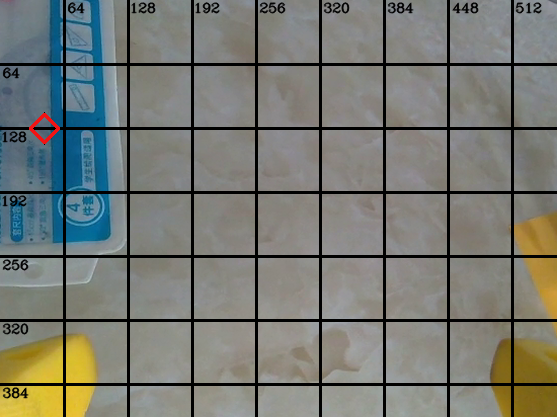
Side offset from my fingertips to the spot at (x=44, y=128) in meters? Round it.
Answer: 0.13 meters left
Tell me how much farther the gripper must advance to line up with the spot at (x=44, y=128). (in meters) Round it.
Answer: 0.13 meters
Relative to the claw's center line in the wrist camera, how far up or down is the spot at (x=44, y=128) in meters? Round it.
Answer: 0.02 meters up
